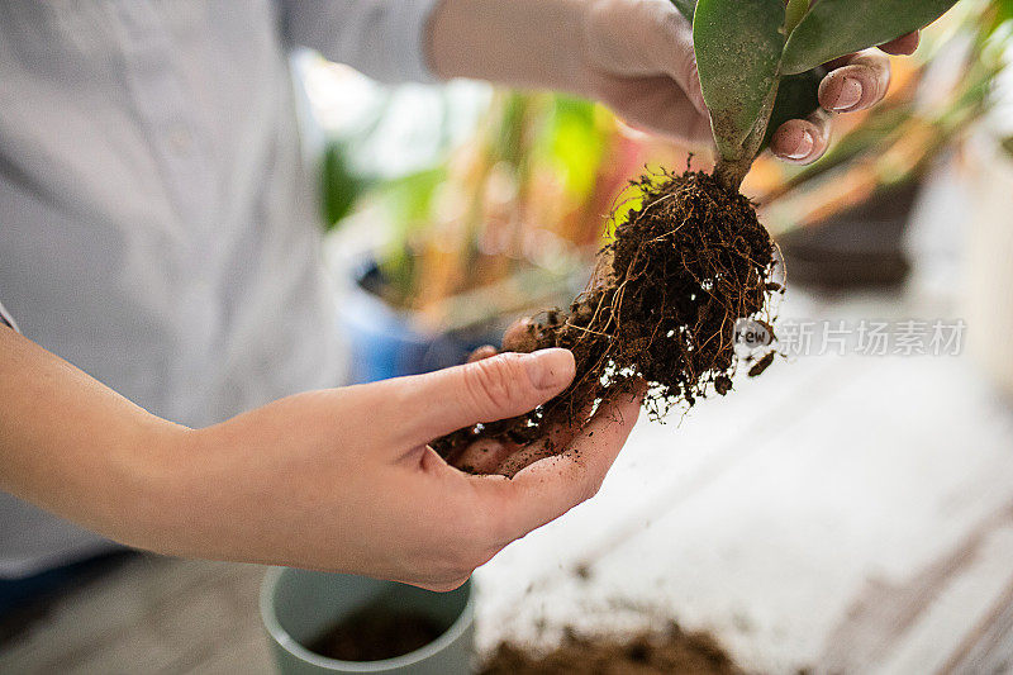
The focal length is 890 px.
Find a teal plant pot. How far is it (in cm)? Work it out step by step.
Position in the image: (342, 598)
Edges: (261, 611), (474, 638)
Apparent size = sqrt((474 - 261)^2 + (638 - 611)^2) = 215 px
True size: about 10.5 cm
Depth = focal length * true size / apparent size = 890 * 10.5 / 215 = 43.5 cm
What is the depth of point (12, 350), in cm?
37.2
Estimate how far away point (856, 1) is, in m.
0.363
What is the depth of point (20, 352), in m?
0.373
